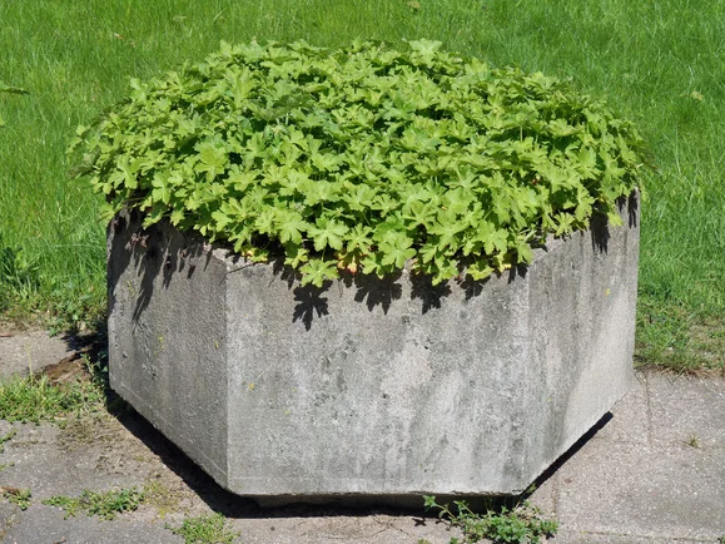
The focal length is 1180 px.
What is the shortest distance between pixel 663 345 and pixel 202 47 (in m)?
3.73

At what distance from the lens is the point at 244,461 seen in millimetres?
3585

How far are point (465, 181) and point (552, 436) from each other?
0.89m

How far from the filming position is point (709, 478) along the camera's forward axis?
404 centimetres

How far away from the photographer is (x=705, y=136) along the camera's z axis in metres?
6.40

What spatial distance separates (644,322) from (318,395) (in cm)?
205

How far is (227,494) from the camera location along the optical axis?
3.92 metres

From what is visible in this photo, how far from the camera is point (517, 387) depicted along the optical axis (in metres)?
3.47

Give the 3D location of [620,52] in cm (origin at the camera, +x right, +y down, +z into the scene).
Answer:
(163, -138, 742)

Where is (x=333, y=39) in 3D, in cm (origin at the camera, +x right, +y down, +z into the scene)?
(-18, -147, 746)

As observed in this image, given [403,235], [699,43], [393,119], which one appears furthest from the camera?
[699,43]

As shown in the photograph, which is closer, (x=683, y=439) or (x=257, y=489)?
(x=257, y=489)

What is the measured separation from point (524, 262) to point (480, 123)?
0.65m

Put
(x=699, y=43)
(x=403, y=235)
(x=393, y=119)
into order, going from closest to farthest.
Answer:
(x=403, y=235) → (x=393, y=119) → (x=699, y=43)

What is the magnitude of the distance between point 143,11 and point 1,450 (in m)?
4.33

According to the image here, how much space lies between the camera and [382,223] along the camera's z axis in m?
3.33

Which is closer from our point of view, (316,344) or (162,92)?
(316,344)

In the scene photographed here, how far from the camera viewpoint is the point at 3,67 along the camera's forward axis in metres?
7.14

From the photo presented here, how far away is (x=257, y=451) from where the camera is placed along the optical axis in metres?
3.57

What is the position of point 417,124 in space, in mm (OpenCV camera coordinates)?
(177, -473, 3788)

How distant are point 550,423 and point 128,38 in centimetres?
483

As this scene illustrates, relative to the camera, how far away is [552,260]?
349 centimetres
